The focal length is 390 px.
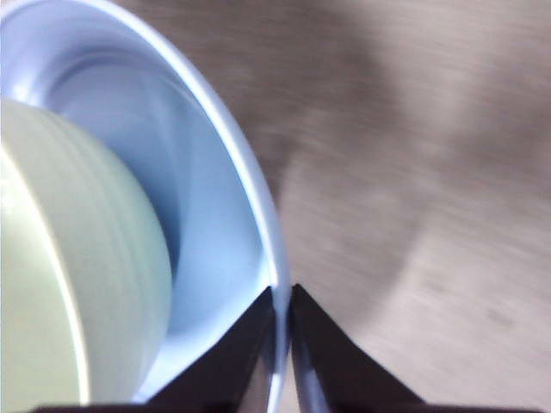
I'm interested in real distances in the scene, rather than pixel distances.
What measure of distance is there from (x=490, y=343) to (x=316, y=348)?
0.10 m

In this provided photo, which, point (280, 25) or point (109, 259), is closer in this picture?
point (109, 259)

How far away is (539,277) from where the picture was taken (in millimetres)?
134

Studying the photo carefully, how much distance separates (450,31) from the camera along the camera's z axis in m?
0.13

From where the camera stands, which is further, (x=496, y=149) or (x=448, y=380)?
(x=448, y=380)

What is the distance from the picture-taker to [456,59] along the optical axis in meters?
0.13

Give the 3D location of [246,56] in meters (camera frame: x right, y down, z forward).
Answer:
(-0.016, -0.065, 0.169)

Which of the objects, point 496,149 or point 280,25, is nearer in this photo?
point 496,149

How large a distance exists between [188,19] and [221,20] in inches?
0.72

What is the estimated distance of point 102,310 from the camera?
4.25 inches

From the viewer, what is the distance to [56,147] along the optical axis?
0.380ft

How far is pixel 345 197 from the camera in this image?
160 mm

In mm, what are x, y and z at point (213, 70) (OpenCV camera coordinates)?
(-31, -61, 178)

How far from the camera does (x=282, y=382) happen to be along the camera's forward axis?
0.11 meters

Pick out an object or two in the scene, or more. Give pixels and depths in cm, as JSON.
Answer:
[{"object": "bowl", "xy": [70, 259], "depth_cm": 10.2}]

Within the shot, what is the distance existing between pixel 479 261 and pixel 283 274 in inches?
3.10

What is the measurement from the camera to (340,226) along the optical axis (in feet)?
0.54

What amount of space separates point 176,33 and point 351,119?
9.5cm
